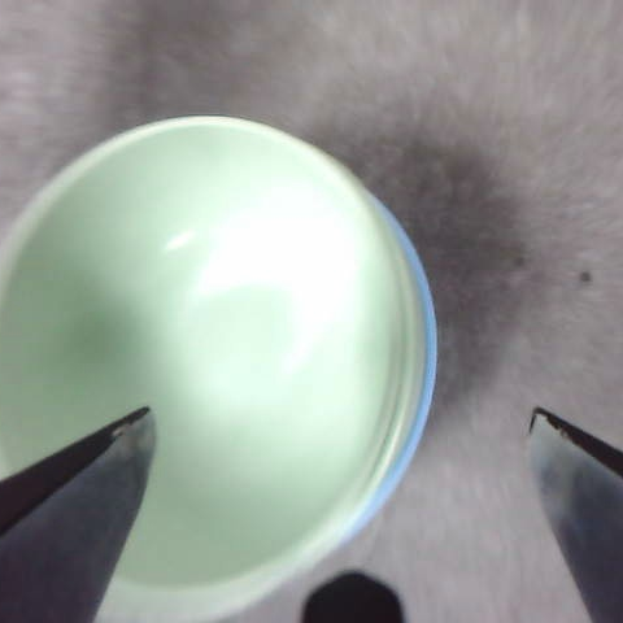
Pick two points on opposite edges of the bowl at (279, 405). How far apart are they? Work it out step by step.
Real size ≈ 13.5 cm
Edge pixels: (51, 181), (347, 537)
Size in pixels = √((347 − 51)² + (537 − 181)²) = 463 px
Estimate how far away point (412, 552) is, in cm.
22.3
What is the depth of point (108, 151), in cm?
17.2
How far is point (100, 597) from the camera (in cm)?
10.8
